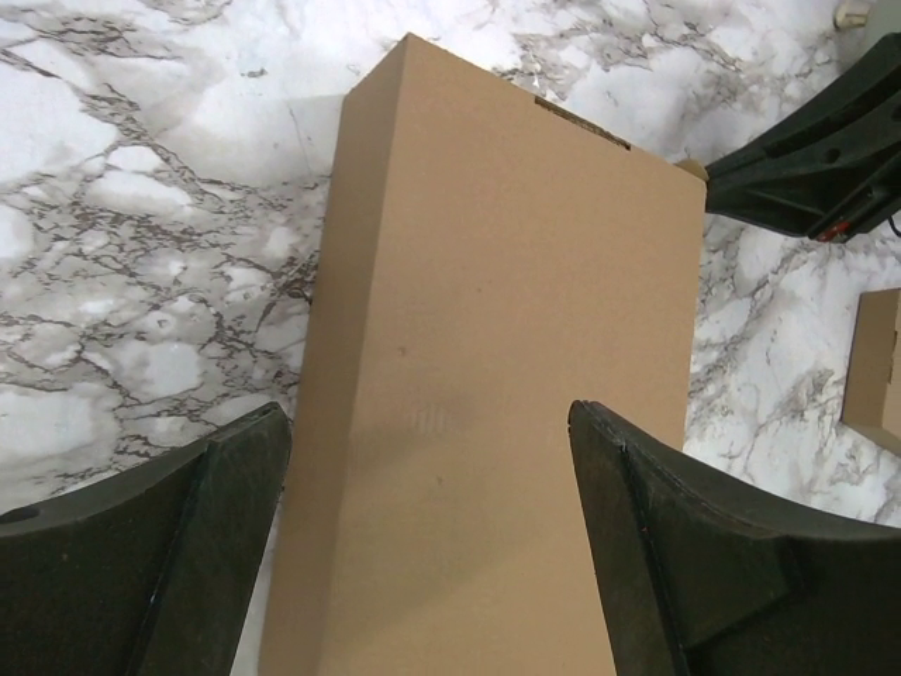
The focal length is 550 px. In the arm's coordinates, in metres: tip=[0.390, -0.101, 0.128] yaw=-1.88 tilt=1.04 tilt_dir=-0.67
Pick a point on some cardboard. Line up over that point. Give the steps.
Cardboard: pixel (508, 278)
Where the gripper would land: (360, 407)
Error right in the picture ~ 0.063 m
Error up in the picture ~ 0.050 m
Picture right, in the arm's axes = (cos(yaw), sin(yaw)) = (cos(-1.88), sin(-1.88)) = (-0.304, -0.953)
Picture up, in the arm's axes = (-sin(yaw), cos(yaw)) = (0.953, -0.304)
Move = error right * picture right + error up * picture up = 0.063 * (-0.304, -0.953) + 0.050 * (0.953, -0.304) = (0.028, -0.075) m
New position = tip + move = (0.390, -0.101) + (0.028, -0.075) = (0.418, -0.176) m
Length of the move = sqrt(0.028**2 + (-0.075)**2) = 0.080 m
Lined up already (within 0.02 m)? 0.080 >= 0.02, so no
